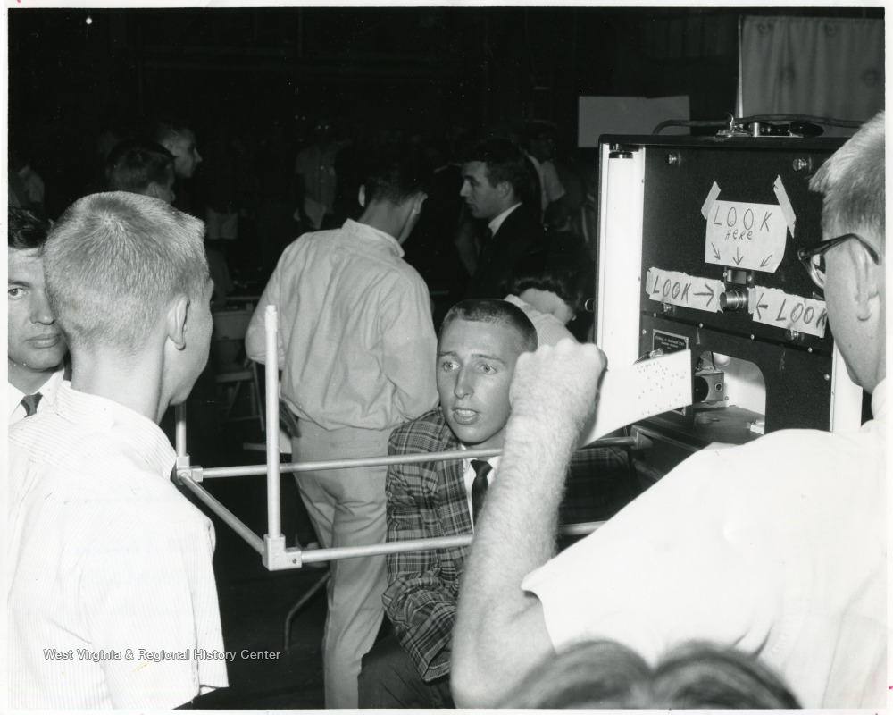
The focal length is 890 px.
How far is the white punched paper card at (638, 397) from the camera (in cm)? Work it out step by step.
Edges: (584, 444), (690, 350)
Real size ~ 18.9 cm
Size in the image = sqrt((690 - 584)**2 + (444 - 350)**2) = 142 px
Depth = focal length * real size / size in the image = 890 * 18.9 / 142 = 118.5 cm
